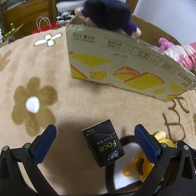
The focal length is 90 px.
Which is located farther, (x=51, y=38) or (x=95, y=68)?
(x=51, y=38)

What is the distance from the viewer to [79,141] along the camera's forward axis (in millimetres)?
136

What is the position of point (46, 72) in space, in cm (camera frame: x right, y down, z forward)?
(-11.0, -5.5, 17.3)

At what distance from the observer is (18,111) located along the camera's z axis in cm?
13.4

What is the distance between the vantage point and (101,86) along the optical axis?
17.9 cm

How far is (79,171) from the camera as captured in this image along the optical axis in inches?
4.56

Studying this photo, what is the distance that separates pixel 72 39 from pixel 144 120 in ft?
0.601

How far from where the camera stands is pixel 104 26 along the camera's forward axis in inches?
2.81

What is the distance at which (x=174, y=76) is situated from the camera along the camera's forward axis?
10.9cm

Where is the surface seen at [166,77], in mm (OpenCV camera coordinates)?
(113, -33, 120)

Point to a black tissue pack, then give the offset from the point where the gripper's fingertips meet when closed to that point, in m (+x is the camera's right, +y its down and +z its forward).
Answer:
[103,142], offset (0.012, 0.027, -0.010)

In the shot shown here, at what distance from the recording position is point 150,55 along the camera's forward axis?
0.301ft

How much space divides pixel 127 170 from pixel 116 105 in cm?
12.9

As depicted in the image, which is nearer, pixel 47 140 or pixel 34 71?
pixel 47 140

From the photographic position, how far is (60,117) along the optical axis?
14.6 cm

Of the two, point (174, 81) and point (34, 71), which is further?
point (34, 71)

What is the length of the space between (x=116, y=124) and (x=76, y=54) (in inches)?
5.08

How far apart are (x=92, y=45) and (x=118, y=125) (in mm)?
131
